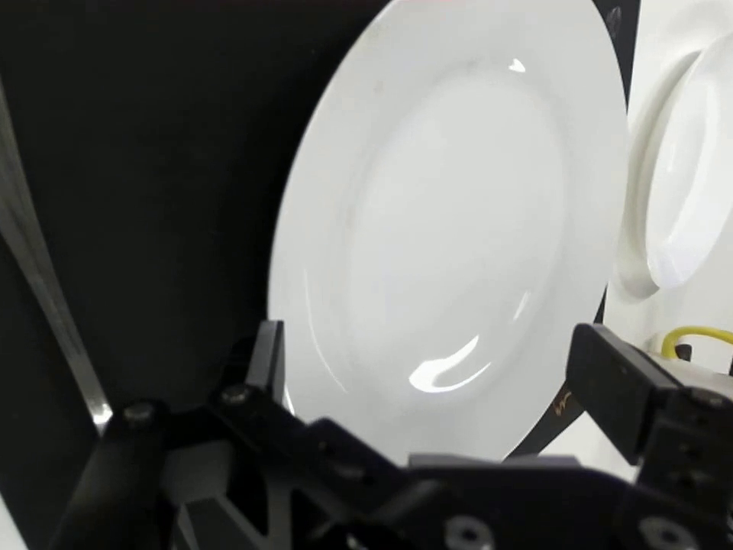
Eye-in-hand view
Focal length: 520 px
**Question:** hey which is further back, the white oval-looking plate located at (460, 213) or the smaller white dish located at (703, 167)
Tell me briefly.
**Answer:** The smaller white dish lies farther out.

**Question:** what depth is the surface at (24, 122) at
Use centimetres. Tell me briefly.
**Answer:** 12.5 cm from the camera.

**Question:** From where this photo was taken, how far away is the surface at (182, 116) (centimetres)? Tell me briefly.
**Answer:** Close to 15.2 cm.

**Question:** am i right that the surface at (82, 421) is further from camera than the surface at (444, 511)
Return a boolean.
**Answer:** true

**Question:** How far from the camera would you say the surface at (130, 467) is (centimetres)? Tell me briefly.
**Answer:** That's 8.8 cm.

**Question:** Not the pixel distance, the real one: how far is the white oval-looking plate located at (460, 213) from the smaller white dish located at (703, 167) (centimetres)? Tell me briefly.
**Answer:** They're about 32.3 cm apart.

